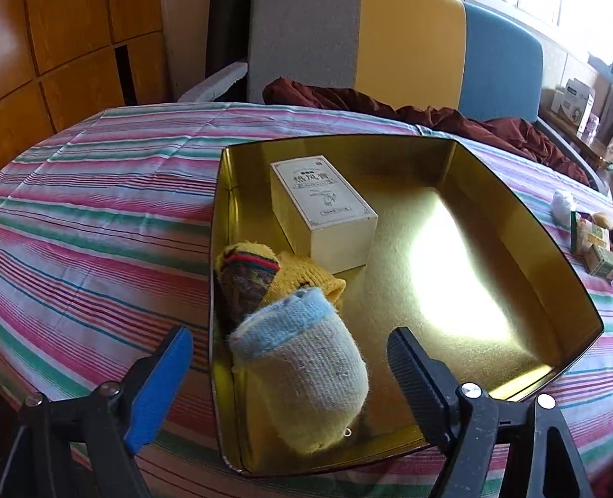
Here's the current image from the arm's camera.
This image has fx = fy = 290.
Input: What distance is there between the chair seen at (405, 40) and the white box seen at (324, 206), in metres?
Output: Best guess: 0.913 m.
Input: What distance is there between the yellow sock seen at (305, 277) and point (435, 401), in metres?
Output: Best guess: 0.117 m.
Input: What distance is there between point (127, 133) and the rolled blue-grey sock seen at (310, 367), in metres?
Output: Best guess: 0.526 m.
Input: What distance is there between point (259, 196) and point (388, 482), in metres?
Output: Best guess: 0.271 m.
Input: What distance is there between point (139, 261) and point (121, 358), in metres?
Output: Best guess: 0.094 m.
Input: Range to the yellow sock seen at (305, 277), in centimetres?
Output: It's 17.9 cm away.
